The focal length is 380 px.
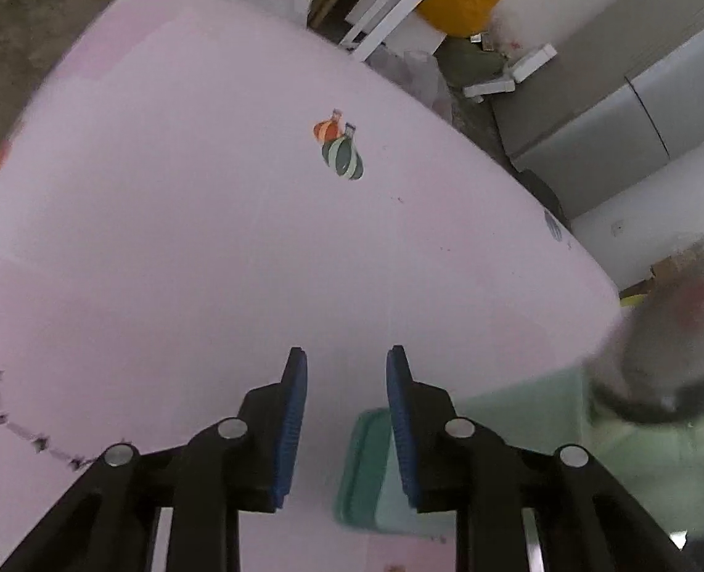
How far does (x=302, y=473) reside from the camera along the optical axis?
0.145 m

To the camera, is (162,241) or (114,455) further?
(162,241)

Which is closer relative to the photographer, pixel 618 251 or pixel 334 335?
pixel 334 335

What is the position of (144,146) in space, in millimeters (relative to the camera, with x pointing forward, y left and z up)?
(154, 100, 66)

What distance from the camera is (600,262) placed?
1.736 m

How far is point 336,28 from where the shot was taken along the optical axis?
4.045 ft

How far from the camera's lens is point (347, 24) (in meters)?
1.280

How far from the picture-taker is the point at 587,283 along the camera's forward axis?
432 millimetres

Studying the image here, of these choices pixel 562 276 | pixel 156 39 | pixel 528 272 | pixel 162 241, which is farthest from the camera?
pixel 562 276

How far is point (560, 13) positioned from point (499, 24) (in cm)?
36.1

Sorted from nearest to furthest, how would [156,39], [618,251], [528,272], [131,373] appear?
[131,373] < [156,39] < [528,272] < [618,251]

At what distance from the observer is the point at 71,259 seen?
0.119 meters

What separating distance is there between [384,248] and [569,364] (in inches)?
9.35

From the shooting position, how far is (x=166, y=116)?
167 millimetres

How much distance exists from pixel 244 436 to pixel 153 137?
154mm

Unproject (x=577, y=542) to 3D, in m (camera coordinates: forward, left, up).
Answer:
(0.047, -0.040, -0.046)

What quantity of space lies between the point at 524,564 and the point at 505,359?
23.1 centimetres

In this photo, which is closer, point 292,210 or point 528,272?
point 292,210

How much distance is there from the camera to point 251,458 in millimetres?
73

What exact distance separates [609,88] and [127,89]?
179.1 centimetres

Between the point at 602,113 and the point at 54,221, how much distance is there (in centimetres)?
185.2

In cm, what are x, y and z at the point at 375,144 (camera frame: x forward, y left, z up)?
(25.9, -1.7, 10.1)

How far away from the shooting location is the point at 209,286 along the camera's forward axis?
0.502 feet
